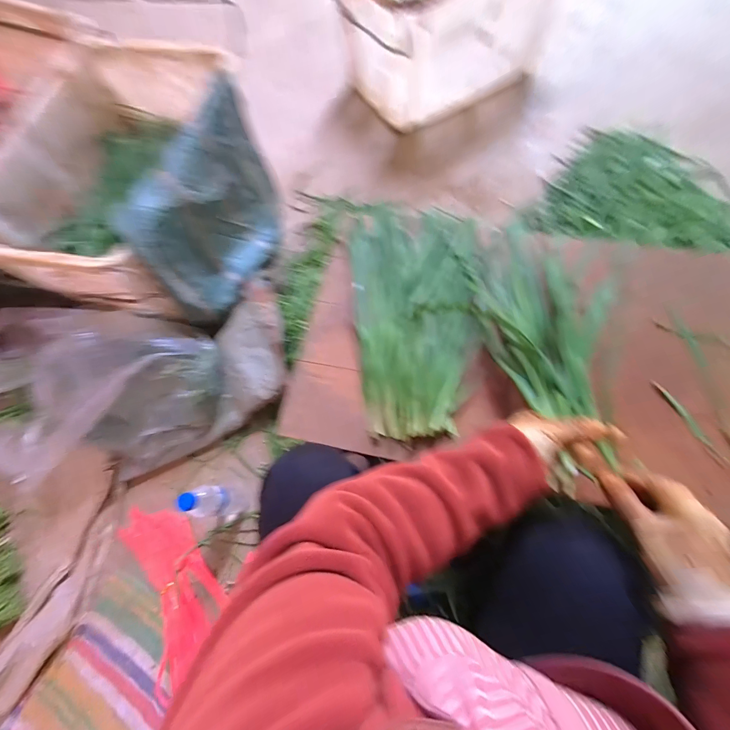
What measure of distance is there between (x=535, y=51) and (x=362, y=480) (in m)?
1.53

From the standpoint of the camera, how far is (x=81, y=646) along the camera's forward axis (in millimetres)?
727

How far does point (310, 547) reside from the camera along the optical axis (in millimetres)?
252

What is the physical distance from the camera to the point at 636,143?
3.352 ft

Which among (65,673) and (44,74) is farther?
(44,74)

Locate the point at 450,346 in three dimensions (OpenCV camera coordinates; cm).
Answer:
(12.5, -2.7, 47.9)

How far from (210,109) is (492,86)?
3.167 ft

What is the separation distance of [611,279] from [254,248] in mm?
874

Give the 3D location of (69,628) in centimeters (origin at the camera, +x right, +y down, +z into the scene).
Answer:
(-65.7, 58.6, 73.0)

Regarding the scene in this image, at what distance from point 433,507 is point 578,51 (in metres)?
1.94

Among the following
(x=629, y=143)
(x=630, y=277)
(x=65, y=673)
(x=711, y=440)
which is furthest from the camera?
(x=629, y=143)

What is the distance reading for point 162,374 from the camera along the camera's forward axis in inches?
29.67

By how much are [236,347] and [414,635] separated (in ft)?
2.42

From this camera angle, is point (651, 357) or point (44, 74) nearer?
point (651, 357)

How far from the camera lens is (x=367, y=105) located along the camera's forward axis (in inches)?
48.72

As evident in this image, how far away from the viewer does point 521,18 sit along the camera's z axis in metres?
0.97

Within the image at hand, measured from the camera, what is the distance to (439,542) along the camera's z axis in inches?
11.63

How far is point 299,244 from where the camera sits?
1.04m

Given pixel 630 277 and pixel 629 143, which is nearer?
pixel 630 277

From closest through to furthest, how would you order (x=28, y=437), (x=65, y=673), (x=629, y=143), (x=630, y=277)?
(x=630, y=277), (x=65, y=673), (x=28, y=437), (x=629, y=143)

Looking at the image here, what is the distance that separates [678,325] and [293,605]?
628mm

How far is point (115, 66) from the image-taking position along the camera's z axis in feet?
2.94

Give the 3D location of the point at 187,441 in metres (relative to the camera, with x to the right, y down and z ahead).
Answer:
(-0.462, 0.199, 0.851)
